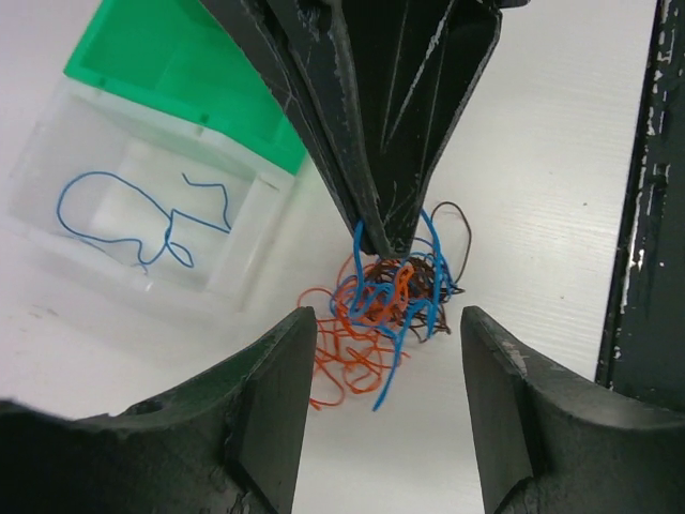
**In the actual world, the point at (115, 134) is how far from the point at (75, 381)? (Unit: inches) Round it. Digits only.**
8

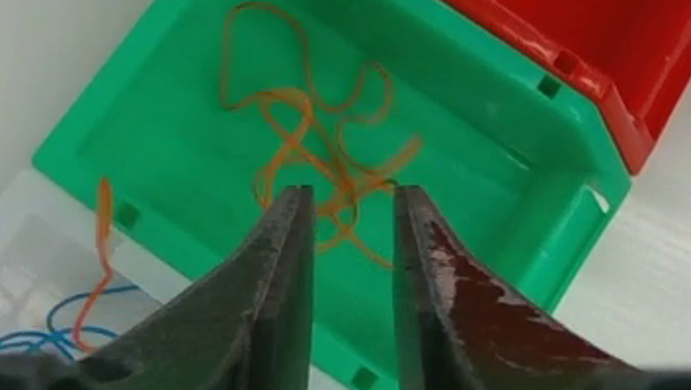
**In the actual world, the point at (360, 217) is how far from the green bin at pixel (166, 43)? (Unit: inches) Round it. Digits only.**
4

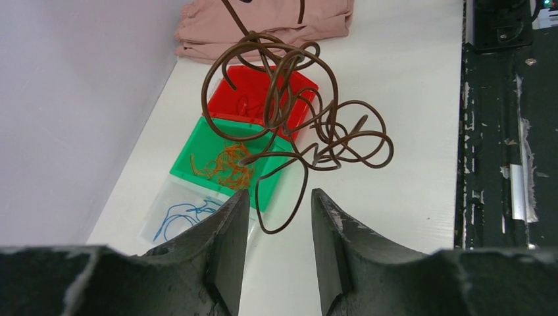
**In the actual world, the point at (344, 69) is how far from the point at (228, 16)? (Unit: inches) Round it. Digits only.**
15

